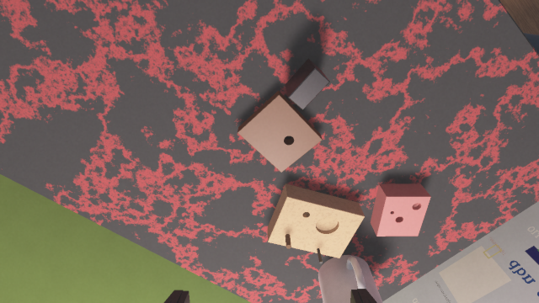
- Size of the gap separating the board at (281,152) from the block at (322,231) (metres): 0.03
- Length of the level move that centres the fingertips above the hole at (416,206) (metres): 0.24
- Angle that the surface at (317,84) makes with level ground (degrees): 0
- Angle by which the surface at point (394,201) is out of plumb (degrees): 90
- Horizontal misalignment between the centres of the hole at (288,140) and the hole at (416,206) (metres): 0.19
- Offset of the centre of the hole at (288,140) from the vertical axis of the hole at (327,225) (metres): 0.13
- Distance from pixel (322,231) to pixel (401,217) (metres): 0.11
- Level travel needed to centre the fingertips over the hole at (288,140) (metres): 0.06
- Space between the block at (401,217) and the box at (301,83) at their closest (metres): 0.17
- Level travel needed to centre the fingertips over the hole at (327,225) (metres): 0.19
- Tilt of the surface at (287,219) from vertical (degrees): 90
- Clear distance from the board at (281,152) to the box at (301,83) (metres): 0.01
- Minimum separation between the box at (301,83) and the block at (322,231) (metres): 0.12
